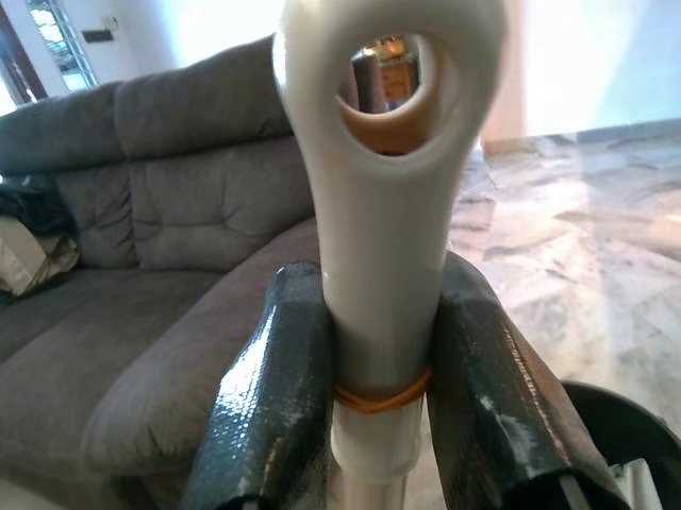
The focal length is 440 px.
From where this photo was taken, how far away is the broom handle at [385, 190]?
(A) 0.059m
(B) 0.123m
(A) 0.059m
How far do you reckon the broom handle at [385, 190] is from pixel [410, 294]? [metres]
0.019m
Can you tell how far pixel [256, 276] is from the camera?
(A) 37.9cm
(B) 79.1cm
(B) 79.1cm
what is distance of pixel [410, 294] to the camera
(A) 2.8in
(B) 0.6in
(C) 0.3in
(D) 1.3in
(A) 2.8in
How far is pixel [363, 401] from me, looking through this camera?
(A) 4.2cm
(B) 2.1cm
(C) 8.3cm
(C) 8.3cm
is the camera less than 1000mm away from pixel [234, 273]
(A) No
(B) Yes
(B) Yes
